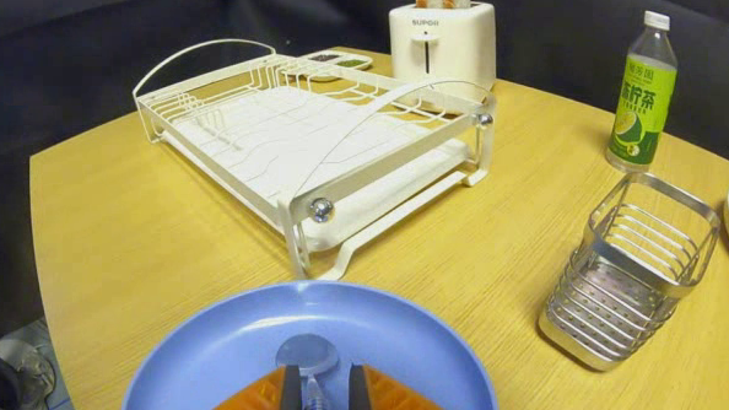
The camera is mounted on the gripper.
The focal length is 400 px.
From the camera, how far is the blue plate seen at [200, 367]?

Roughly 0.204 meters

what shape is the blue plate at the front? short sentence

The blue plate is round.

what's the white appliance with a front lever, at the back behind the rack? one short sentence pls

It's a toaster.

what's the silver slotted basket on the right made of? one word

Metal

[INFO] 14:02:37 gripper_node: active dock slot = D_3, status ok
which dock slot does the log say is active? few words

Dock slot D_3

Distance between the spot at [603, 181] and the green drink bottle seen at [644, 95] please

Roughly 0.124 meters

